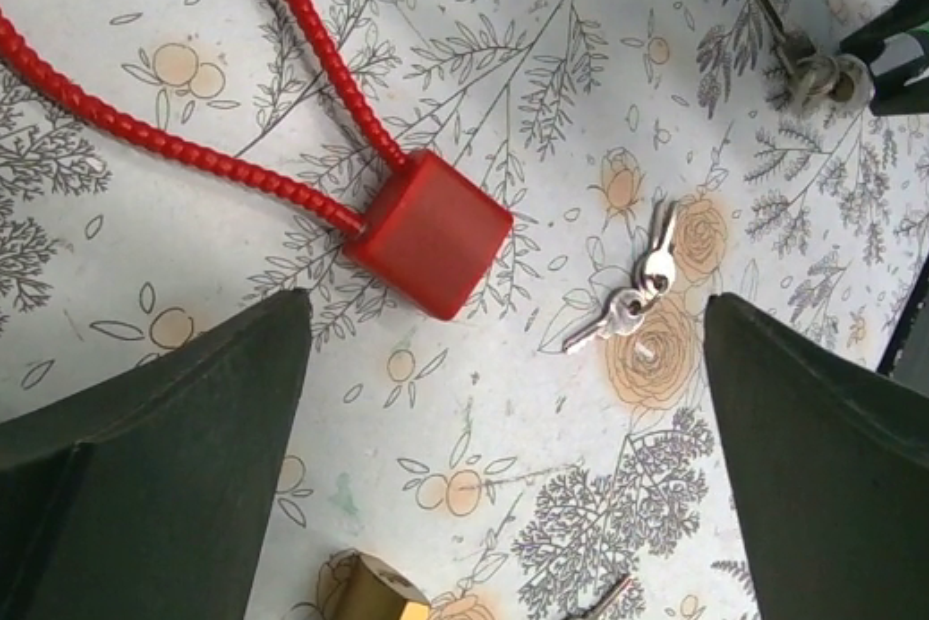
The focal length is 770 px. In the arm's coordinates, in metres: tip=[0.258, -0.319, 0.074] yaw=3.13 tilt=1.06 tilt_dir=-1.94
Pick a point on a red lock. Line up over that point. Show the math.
Red lock: at (434, 235)
Where the gripper would land: (399, 298)
Offset right in the picture ≈ 0.007 m
Offset up in the picture ≈ 0.015 m
Picture right, in the arm's axes = (cos(yaw), sin(yaw)) = (cos(3.13), sin(3.13)) = (-1.000, 0.012)
Picture up, in the arm's axes = (-sin(yaw), cos(yaw)) = (-0.012, -1.000)
Move = offset right · picture right + offset up · picture up = 0.007 · (-1.000, 0.012) + 0.015 · (-0.012, -1.000) = (-0.007, -0.015) m
Goal = tip + move = (0.258, -0.319) + (-0.007, -0.015) = (0.251, -0.334) m
Length of the move = √((-0.007)² + (-0.015)²) = 0.017 m
Lined up to begin with (within 0.02 m)? 0.017 < 0.02, so yes
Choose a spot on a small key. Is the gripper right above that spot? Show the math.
Small key: at (629, 303)
Where the gripper would land: (399, 298)
Offset right in the picture ≈ 0.082 m
Offset up in the picture ≈ -0.003 m
Picture right, in the arm's axes = (cos(yaw), sin(yaw)) = (cos(3.13), sin(3.13)) = (-1.000, 0.012)
Picture up, in the arm's axes = (-sin(yaw), cos(yaw)) = (-0.012, -1.000)
Move = offset right · picture right + offset up · picture up = 0.082 · (-1.000, 0.012) + (-0.003) · (-0.012, -1.000) = (-0.082, 0.004) m
Goal = tip + move = (0.258, -0.319) + (-0.082, 0.004) = (0.176, -0.315) m
Length of the move = √((-0.082)² + 0.004²) = 0.082 m
Lined up (within 0.02 m)? 0.082 ≥ 0.02, so no
